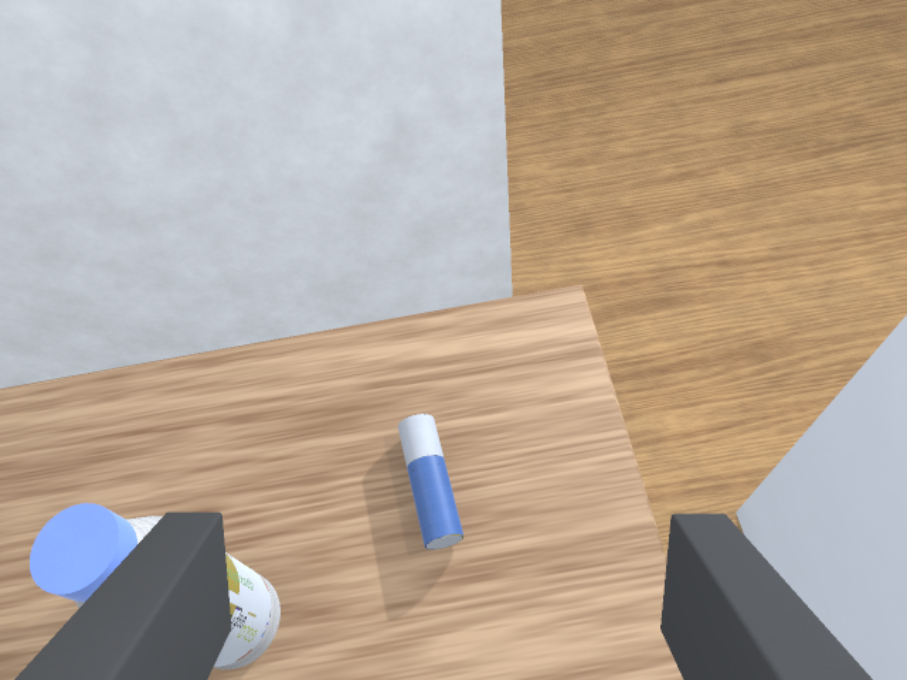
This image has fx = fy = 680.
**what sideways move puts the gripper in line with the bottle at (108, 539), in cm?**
left: 11.4 cm

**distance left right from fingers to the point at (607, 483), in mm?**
right: 86 mm

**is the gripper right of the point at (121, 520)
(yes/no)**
yes

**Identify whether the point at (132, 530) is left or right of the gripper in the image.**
left

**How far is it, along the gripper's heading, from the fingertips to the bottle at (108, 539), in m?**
around 0.104 m

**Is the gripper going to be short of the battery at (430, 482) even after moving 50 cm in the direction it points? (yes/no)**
no

